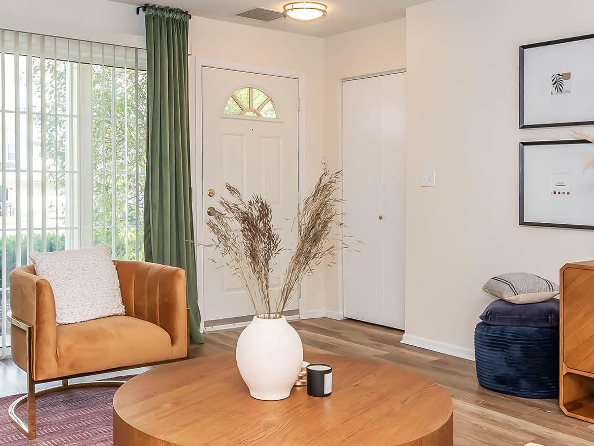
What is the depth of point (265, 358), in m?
2.32
